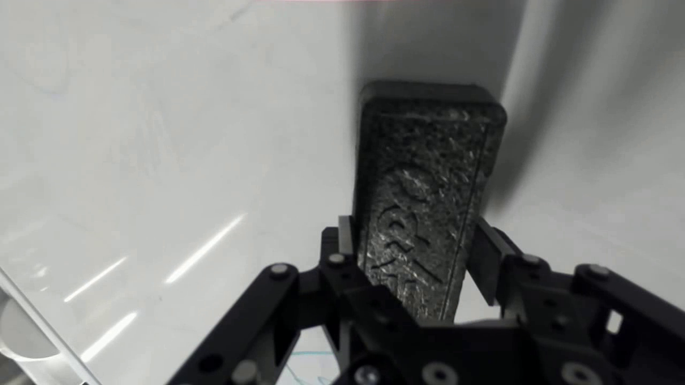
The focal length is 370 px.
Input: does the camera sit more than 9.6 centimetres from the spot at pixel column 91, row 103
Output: yep
